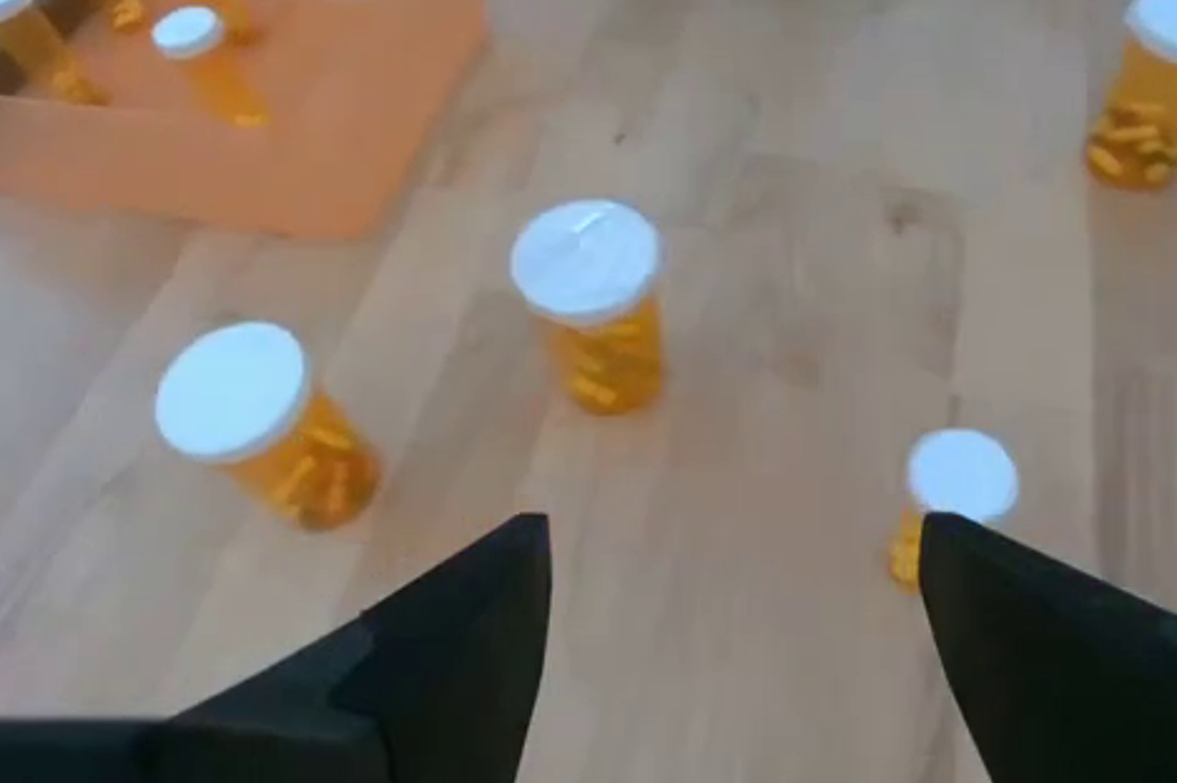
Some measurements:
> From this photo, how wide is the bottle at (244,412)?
Around 4.2 cm across.
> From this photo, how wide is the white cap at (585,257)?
Around 4.4 cm across.
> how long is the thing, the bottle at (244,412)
About 7.4 cm, I think.
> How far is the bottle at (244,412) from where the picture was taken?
Approximately 22.8 cm.
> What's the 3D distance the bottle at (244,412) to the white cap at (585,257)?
Around 10.7 cm.
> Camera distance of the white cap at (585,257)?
Around 24.6 cm.
